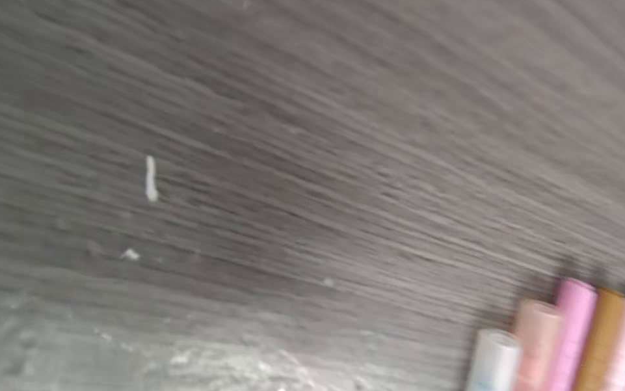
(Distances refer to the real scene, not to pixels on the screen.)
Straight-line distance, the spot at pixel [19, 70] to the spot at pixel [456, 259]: 119 mm.
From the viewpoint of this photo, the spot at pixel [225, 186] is 121 mm away.
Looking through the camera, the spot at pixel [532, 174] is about 139 mm away.
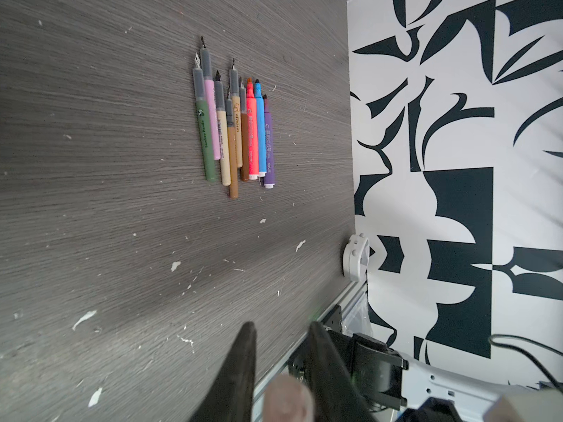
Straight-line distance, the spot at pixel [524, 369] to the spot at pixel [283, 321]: 584 mm.
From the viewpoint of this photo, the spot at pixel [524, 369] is 547 mm away.
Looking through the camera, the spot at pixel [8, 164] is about 147 mm away.
